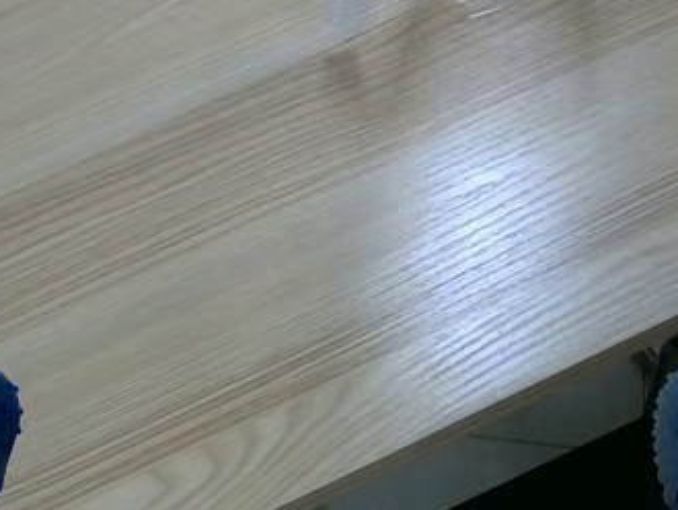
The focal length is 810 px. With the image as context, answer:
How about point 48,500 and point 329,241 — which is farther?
point 329,241

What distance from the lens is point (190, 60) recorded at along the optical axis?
1.378 feet

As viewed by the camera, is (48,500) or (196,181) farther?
(196,181)

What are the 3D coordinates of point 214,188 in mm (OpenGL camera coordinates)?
(-57, 30, -369)

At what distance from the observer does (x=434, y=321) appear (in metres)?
0.315

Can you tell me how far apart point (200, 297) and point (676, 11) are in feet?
0.814

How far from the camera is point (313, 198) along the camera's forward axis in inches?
14.08

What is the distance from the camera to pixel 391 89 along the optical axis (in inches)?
15.28

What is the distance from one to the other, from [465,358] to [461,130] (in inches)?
4.43

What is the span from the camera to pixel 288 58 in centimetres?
41.0

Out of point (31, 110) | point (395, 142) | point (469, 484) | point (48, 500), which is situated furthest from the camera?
point (469, 484)

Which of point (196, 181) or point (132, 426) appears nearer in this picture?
point (132, 426)

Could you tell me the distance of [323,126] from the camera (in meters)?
0.381

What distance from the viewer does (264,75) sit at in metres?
0.406

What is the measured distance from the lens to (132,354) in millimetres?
324

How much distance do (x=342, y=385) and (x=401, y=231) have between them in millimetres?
74

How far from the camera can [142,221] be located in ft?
1.194

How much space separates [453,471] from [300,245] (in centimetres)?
74.2

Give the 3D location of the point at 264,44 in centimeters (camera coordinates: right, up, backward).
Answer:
(-3.8, 10.4, -41.8)

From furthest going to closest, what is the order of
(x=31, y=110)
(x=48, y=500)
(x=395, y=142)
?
1. (x=31, y=110)
2. (x=395, y=142)
3. (x=48, y=500)

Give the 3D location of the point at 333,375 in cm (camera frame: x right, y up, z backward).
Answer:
(-0.2, -4.6, -30.7)

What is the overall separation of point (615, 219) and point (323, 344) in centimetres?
12.5

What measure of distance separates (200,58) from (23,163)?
103 millimetres
